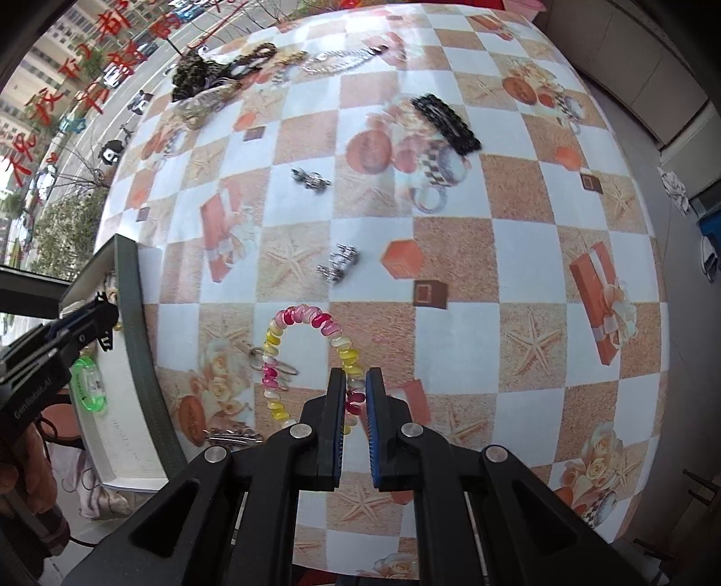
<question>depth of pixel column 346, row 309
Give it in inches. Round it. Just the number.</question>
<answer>8</answer>
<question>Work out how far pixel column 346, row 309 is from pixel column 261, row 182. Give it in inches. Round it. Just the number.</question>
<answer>6</answer>
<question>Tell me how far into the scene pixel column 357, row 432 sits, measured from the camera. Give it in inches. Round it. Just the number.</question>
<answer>8</answer>
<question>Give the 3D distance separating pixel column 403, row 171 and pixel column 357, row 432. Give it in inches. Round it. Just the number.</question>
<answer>8</answer>
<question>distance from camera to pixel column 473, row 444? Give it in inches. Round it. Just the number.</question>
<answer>7</answer>
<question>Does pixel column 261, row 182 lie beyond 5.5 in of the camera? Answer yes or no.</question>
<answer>yes</answer>
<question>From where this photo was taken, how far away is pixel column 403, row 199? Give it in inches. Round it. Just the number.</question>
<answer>8</answer>
